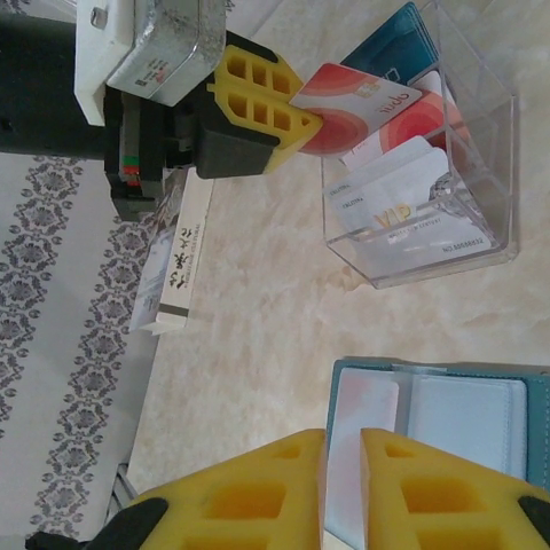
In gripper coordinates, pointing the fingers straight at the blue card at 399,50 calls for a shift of 30 millimeters to the right and 78 millimeters up.
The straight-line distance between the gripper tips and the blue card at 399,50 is 211 millimeters.
